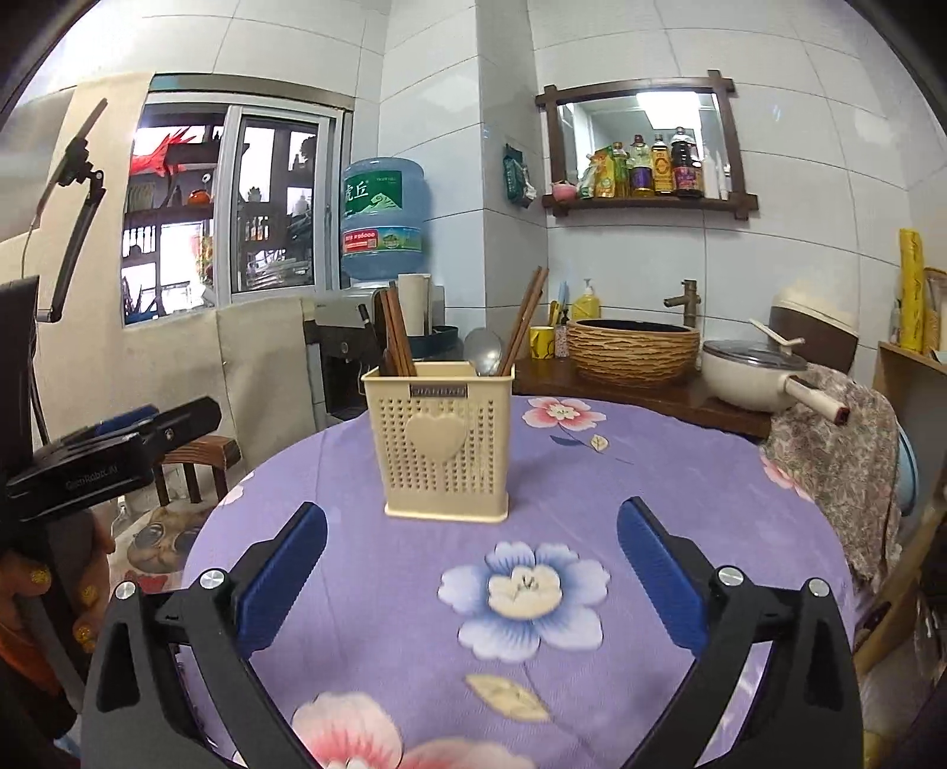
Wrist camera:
(1) Moving sideways, through which edge could the pot at [751, 375] leave the frame after the shorter trip: left or right?
Solution: Right.
(2) If the woven basin at [633, 354] were slid sideways to the farther side edge of the photo, which edge would it reach, left or right?
Solution: Left.
